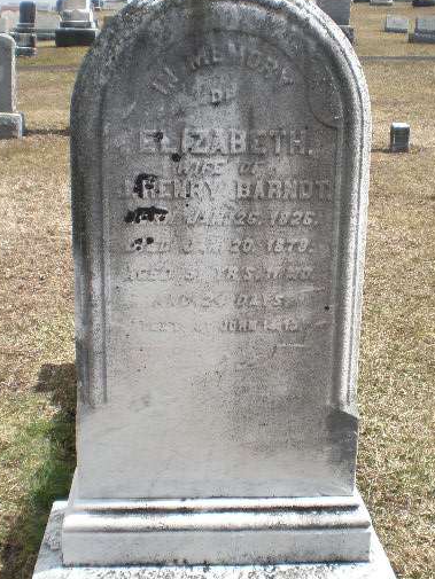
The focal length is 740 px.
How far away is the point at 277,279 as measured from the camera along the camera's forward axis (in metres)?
2.40

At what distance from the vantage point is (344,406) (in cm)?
252

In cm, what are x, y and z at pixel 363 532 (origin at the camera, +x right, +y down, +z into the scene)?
(50, 84, 254)

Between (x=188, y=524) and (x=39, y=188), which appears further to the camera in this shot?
(x=39, y=188)

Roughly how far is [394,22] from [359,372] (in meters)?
22.0

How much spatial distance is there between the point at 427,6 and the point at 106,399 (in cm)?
3390

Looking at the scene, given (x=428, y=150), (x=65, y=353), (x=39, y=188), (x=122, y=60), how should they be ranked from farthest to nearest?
(x=428, y=150), (x=39, y=188), (x=65, y=353), (x=122, y=60)

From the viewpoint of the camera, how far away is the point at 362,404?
4.60m

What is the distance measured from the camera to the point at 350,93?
2212 millimetres

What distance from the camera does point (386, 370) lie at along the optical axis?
16.5 ft

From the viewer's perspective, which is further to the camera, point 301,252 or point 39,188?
point 39,188

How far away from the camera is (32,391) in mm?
4653

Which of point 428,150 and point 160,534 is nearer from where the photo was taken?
point 160,534

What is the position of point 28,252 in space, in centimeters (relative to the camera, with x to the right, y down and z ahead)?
(-187, -36, 722)

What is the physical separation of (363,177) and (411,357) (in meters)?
3.16

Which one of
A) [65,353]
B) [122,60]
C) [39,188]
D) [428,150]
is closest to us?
[122,60]

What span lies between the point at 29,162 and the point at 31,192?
1.42m

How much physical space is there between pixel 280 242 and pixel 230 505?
930 millimetres

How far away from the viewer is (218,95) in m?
2.20

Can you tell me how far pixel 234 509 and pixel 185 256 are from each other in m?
0.90

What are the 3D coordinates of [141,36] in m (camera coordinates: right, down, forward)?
(-0.22, -0.73, 2.13)

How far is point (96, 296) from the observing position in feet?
7.77

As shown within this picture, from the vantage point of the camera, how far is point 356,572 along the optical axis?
252cm
